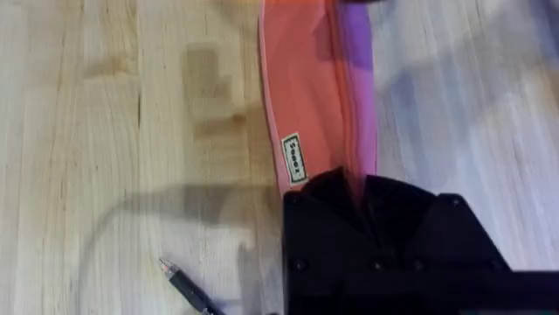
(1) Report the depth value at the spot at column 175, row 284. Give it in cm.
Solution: roughly 24.1 cm
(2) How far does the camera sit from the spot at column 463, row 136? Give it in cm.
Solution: roughly 29.8 cm
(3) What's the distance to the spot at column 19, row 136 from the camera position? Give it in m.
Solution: roughly 0.261 m
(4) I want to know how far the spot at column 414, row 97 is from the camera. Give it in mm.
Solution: roughly 301 mm
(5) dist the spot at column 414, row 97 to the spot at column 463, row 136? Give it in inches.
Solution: roughly 2.3 in
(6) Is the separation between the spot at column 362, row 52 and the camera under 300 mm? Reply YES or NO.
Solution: YES
